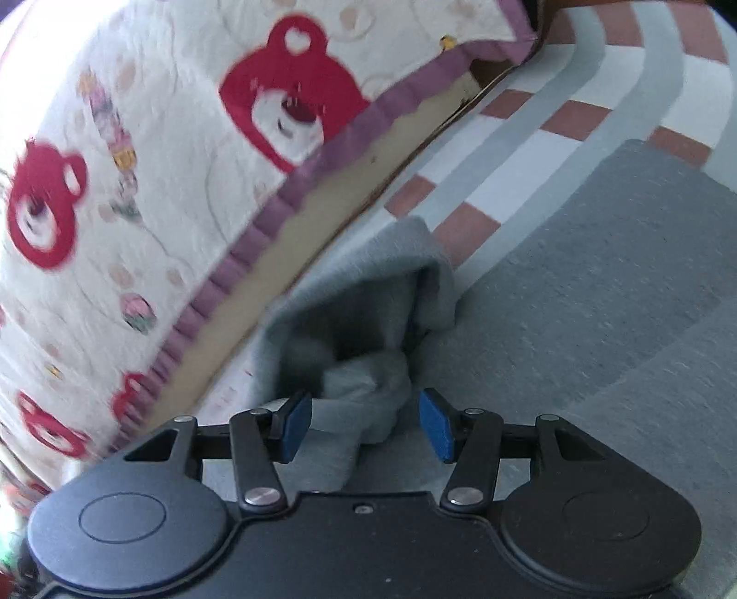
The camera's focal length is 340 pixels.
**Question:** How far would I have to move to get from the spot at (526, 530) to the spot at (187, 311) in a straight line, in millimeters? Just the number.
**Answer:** 592

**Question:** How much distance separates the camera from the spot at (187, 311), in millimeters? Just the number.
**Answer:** 536

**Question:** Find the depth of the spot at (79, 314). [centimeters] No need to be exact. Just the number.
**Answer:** 47

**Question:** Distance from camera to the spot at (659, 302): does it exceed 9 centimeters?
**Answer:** Yes.

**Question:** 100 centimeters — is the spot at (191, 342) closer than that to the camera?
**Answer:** Yes.

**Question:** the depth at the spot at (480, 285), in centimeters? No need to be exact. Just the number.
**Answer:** 29

